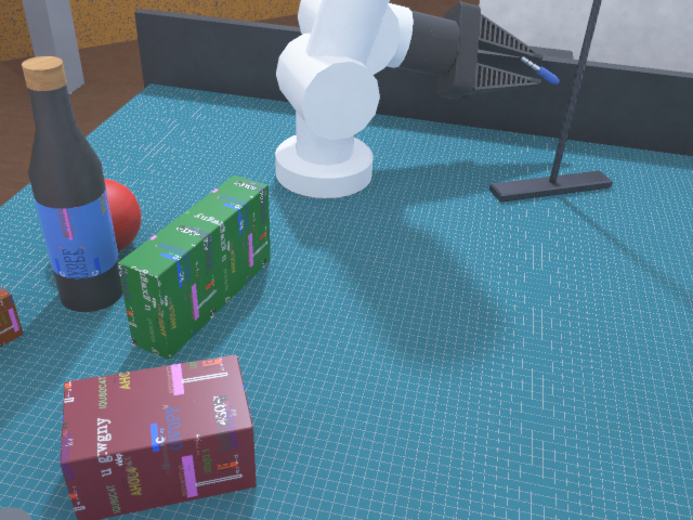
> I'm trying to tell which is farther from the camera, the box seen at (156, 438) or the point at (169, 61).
The point at (169, 61).
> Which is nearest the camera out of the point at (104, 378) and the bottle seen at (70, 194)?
The point at (104, 378).
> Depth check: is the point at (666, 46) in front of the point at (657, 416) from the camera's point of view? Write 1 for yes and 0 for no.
0
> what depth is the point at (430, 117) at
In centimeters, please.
103.7 cm.
